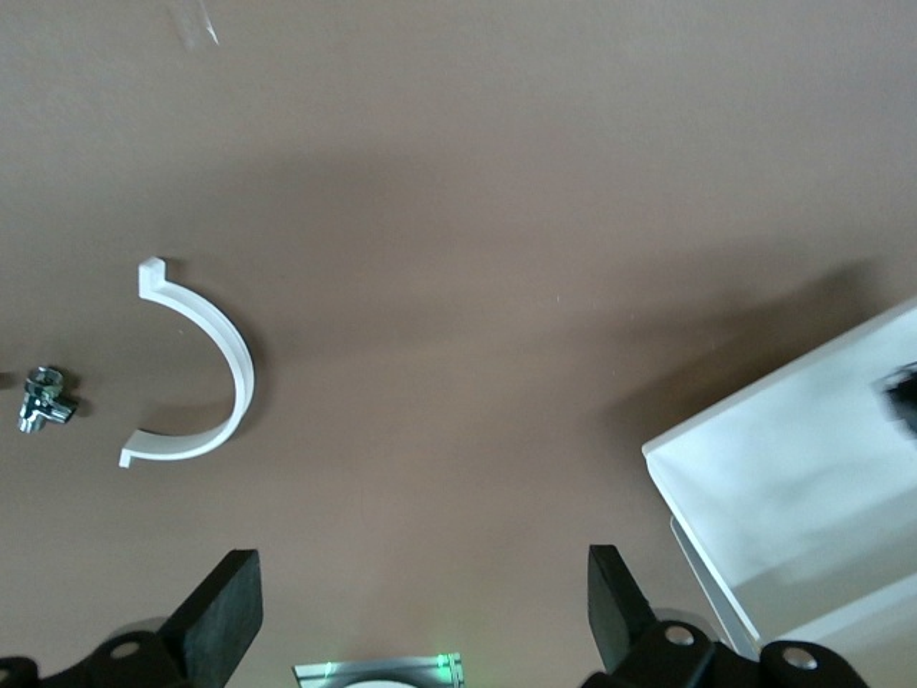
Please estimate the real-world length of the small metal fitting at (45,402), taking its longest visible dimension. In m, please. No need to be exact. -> 0.05 meters
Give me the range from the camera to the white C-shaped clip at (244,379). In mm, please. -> 451 millimeters
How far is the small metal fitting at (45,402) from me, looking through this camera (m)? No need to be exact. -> 0.46 meters
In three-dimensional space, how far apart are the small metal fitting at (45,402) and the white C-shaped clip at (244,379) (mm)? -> 170 millimeters
